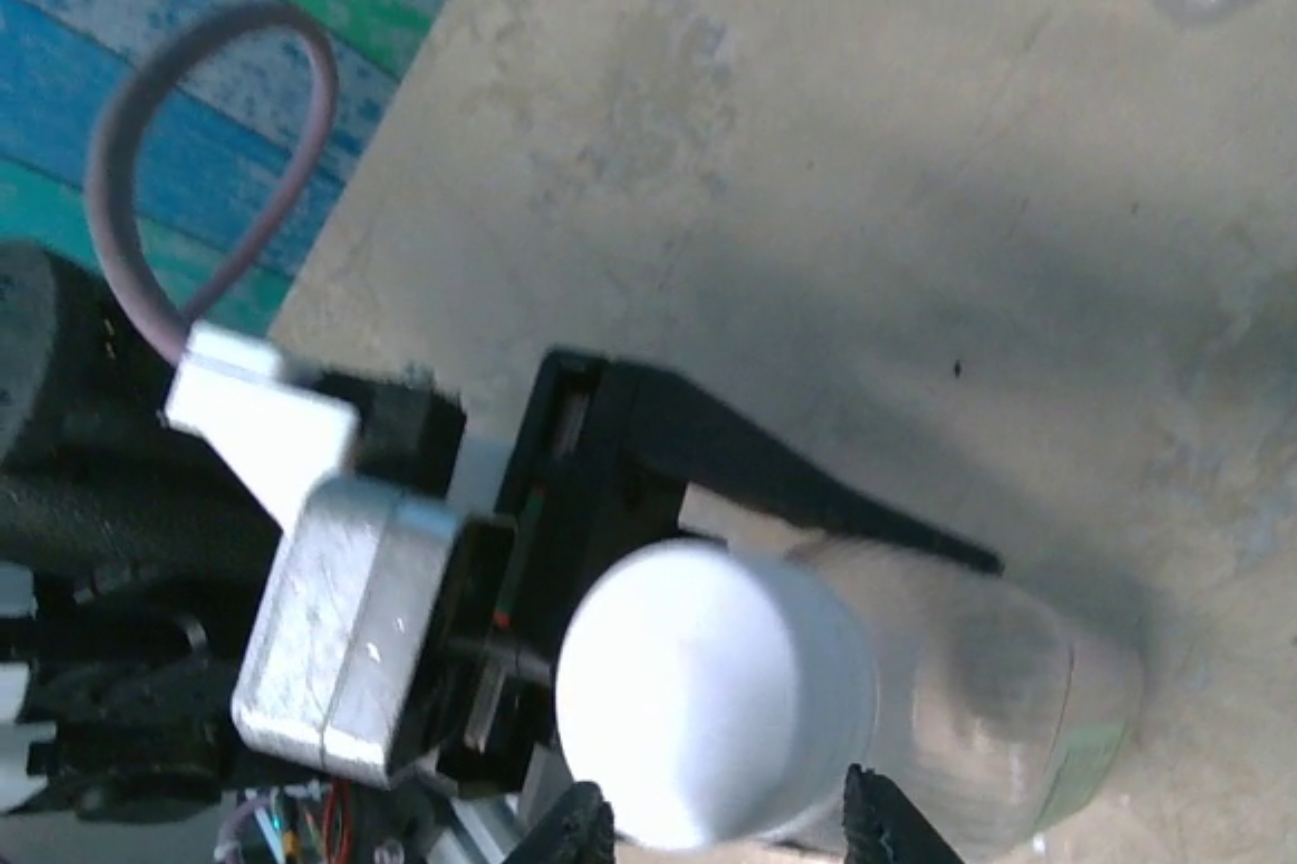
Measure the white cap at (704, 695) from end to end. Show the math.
Physical span ≈ 4.3 cm
Edges: (556, 695), (873, 695)
Span in pixels = 873 − 556 = 317 px
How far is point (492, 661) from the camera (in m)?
0.187
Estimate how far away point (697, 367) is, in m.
0.379
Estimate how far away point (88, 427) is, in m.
0.166
